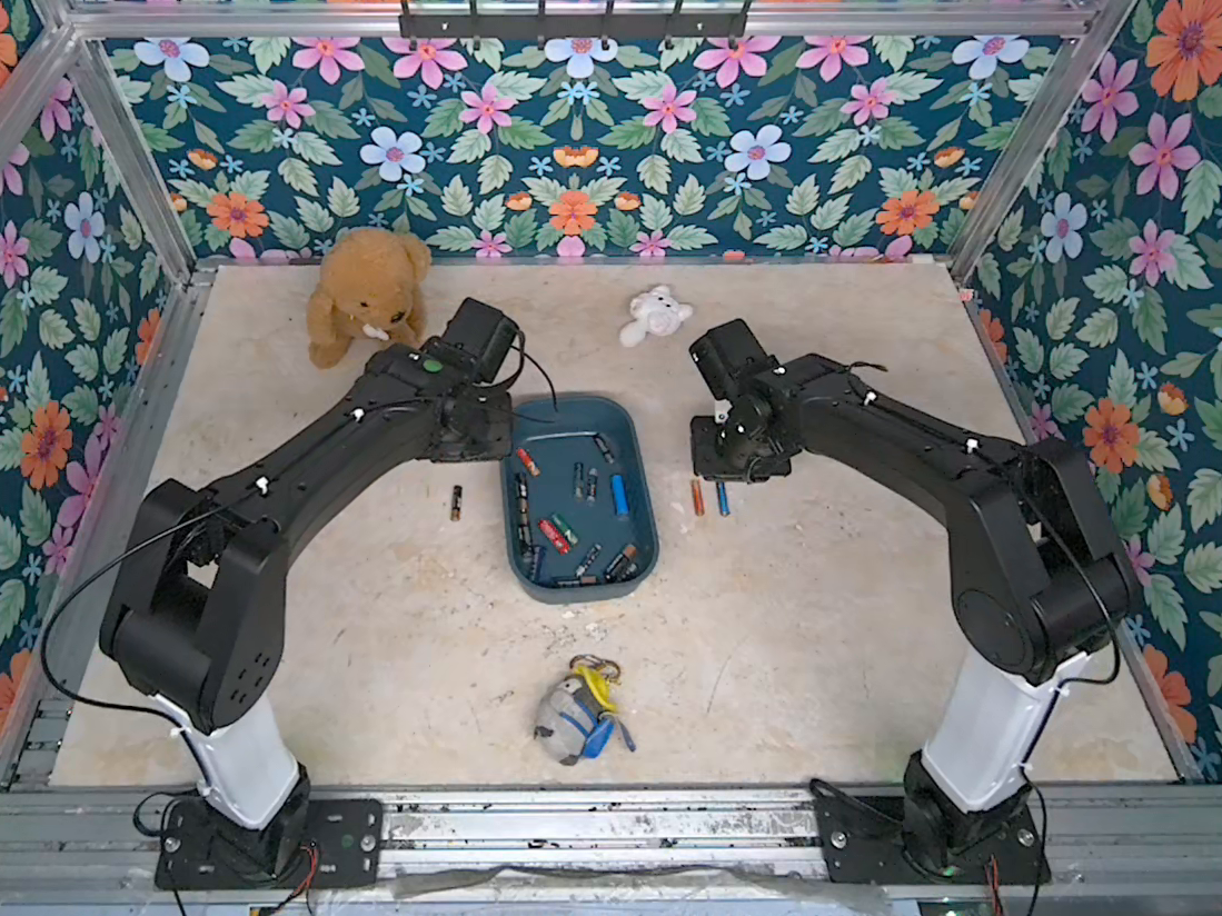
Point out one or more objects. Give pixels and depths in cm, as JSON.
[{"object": "teal plastic storage box", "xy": [579, 484], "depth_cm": 98.2}, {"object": "grey plush toy keychain", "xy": [576, 720], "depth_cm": 77.8}, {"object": "small white plush bunny", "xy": [654, 311], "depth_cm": 112.0}]
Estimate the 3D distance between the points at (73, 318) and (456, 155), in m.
0.531
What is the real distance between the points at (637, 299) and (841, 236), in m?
0.349
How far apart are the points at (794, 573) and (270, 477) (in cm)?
64.5
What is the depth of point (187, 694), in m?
0.470
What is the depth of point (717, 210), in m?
1.206
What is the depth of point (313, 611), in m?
0.904
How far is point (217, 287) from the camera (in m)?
1.209
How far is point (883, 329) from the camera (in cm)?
115.2
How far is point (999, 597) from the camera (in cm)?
50.0
